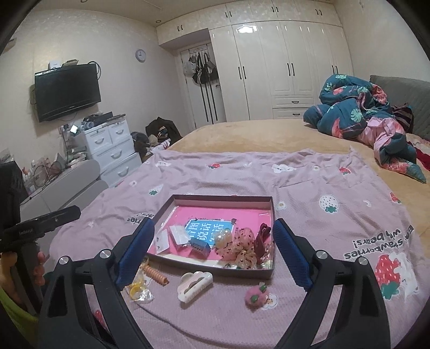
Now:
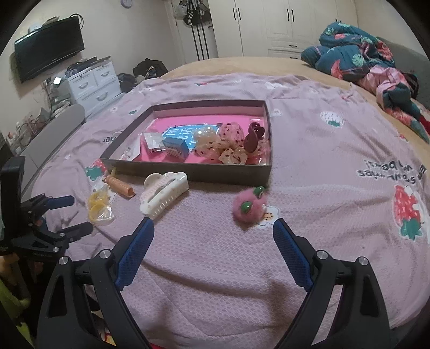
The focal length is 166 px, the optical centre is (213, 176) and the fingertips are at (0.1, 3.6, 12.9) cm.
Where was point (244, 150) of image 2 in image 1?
[254, 253]
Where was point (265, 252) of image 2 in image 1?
[266, 324]
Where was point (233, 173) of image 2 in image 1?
[246, 273]
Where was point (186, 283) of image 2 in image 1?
[213, 343]
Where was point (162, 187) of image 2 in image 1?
[194, 283]
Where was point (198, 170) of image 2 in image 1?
[220, 271]
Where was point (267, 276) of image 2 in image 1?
[267, 338]
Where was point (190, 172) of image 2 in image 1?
[213, 271]
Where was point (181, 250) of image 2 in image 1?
[209, 324]
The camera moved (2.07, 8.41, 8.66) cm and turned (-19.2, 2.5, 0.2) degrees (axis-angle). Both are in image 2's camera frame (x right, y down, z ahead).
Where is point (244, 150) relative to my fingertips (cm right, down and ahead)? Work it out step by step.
In image 1: (254, 253)
Lens distortion: too large to triangulate
Depth ≈ 23.9 cm
Right of the camera ≈ 4.6 cm
Down from the camera ≈ -3.9 cm
Offset = (right, down, depth) − fingertips = (4.6, -3.9, 23.9) − (0.1, 3.6, 12.9) = (4.5, -7.5, 11.0) cm
Between the fingers? no
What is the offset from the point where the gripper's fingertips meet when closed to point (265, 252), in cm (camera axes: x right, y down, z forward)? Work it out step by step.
In image 1: (266, 324)
Lens distortion: too large to triangulate
Depth ≈ 15.2 cm
Right of the camera ≈ 5.4 cm
Down from the camera ≈ 7.9 cm
Offset = (right, down, depth) − fingertips = (5.4, 7.9, 15.2) − (0.1, 3.6, 12.9) = (5.3, 4.3, 2.3) cm
Between the fingers? no
